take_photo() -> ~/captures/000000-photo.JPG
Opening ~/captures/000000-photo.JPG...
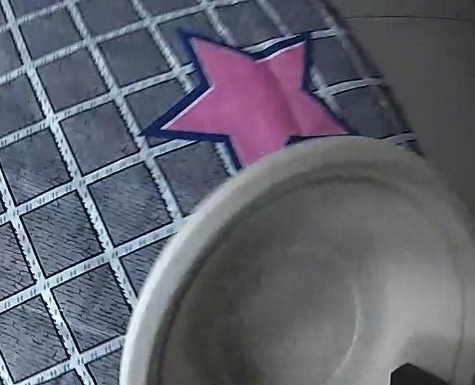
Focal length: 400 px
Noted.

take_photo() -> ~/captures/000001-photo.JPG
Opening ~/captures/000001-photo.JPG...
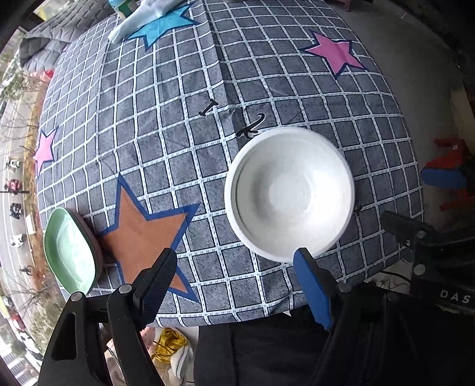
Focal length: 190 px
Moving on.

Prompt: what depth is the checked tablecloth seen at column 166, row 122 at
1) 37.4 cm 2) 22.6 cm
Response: 2)

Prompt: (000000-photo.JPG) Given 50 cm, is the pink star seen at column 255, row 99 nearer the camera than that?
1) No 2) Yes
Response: 2)

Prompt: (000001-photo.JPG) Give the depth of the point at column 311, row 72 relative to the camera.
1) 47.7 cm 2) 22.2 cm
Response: 2)

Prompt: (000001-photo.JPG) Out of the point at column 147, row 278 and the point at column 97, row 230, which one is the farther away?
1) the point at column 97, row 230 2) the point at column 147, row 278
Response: 1)

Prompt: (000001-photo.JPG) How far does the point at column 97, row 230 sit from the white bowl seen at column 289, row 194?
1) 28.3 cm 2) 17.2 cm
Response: 1)

